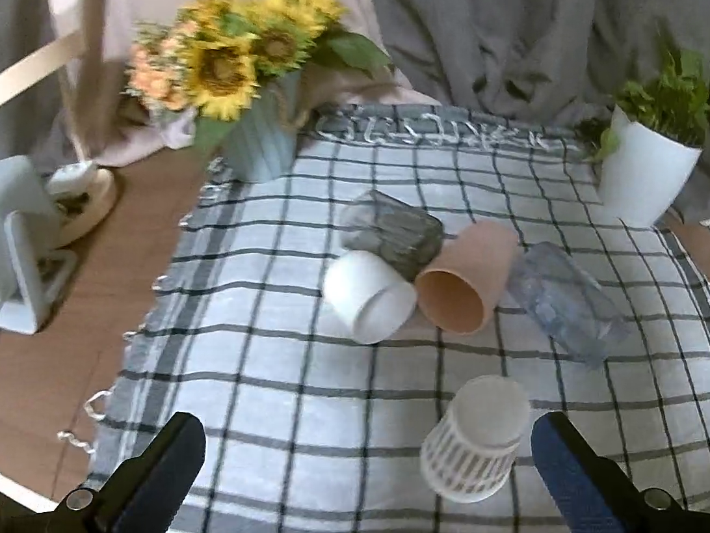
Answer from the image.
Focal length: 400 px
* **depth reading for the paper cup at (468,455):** 22.2 centimeters.
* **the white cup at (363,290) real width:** 8.6 centimeters.
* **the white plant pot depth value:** 41.0 centimeters.
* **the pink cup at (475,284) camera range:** 32.4 centimeters.
